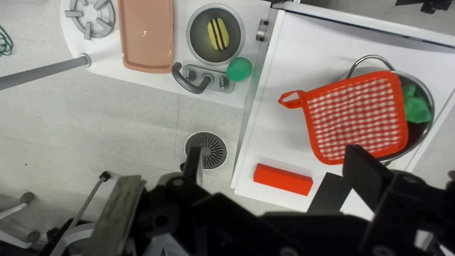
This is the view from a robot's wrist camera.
* **distance from camera to the sponge located at [218, 34] (cm):** 71.6
* **length of the red block located at [282, 179] (cm):** 9.4
* **object width the red block located at [282, 179] (cm):** 3.2
